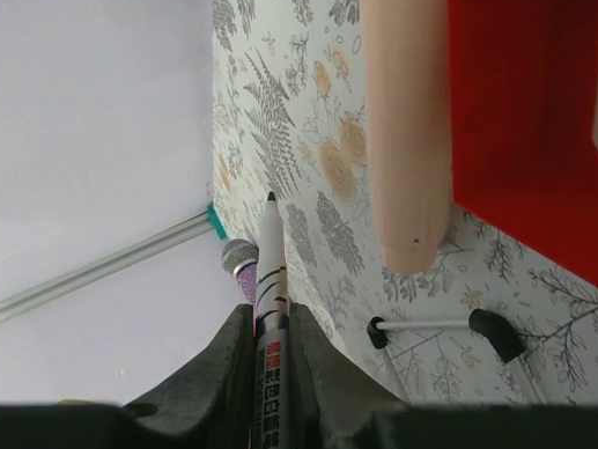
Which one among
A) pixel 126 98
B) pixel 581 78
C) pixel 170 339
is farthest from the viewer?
pixel 170 339

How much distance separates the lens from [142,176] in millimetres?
672

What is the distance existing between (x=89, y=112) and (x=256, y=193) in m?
0.181

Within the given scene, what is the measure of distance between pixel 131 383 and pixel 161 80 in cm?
61.0

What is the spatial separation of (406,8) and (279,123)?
0.240 m

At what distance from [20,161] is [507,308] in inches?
18.84

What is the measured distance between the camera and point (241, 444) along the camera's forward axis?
8.5 centimetres

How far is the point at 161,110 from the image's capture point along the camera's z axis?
0.543 metres

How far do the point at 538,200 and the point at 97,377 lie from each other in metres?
0.906

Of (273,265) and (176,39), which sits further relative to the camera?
(176,39)

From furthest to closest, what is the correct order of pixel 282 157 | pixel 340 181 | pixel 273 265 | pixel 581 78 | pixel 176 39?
pixel 176 39
pixel 282 157
pixel 340 181
pixel 273 265
pixel 581 78

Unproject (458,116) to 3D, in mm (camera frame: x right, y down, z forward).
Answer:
(40, -27, 128)

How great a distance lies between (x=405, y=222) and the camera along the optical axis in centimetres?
19.3

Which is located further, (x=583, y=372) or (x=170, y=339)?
(x=170, y=339)

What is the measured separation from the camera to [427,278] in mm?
251

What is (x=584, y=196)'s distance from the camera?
0.129 metres

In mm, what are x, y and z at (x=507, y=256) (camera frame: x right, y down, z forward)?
(76, 12, 186)

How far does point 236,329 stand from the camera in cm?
11.5

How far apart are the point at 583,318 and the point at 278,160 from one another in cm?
27.9

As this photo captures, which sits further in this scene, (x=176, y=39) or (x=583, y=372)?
(x=176, y=39)

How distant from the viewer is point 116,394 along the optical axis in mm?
876

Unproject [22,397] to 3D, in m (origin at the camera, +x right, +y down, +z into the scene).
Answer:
(-0.490, 0.306, 0.843)

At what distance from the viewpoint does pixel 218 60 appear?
45.2cm
